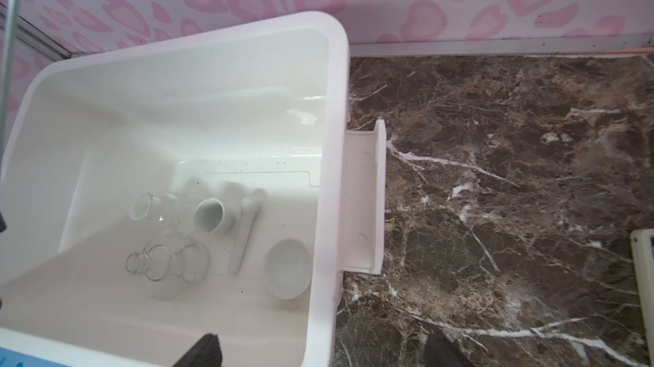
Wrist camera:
The white cup sits toward which compass direction, east or west, if this photo was taken with the camera level and looking south? east
Which border of the frame, right or left, lies furthest from the white bin seen at (213, 113)? right
